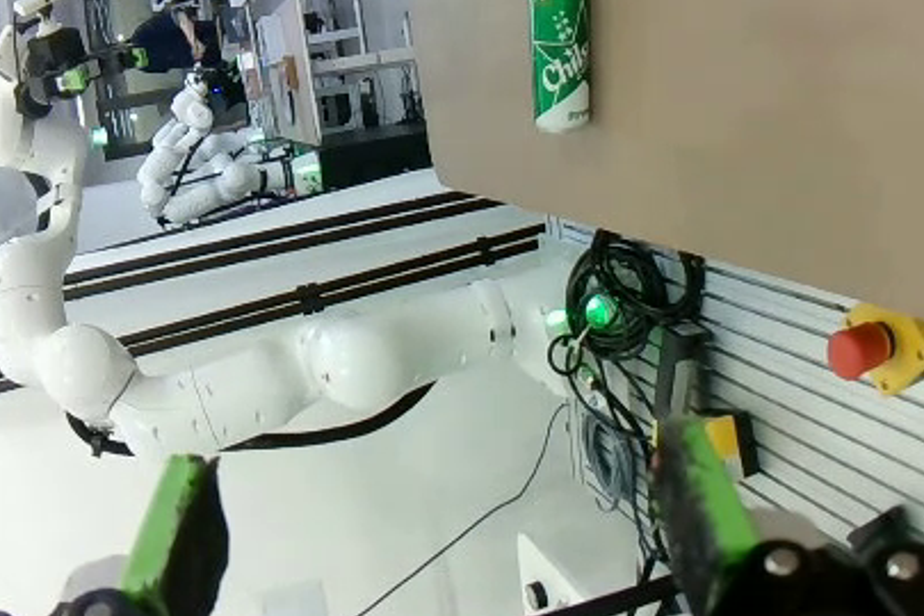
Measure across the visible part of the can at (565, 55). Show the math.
Actual span: about 5.1 cm
Edge pixels: (531, 57), (588, 54)
Span in the image = sqrt((588 - 531)^2 + (57 - 54)^2) = 57 px
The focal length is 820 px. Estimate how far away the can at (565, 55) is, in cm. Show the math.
Depth = focal length * actual span / span in the image = 820 * 5.1 / 57 = 73.4 cm
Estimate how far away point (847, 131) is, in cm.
45.5
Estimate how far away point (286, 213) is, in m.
1.867
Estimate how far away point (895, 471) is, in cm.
62.1
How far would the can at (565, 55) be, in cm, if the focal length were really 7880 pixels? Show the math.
Depth = focal length * actual span / span in the image = 7880 * 5.1 / 57 = 705.1 cm
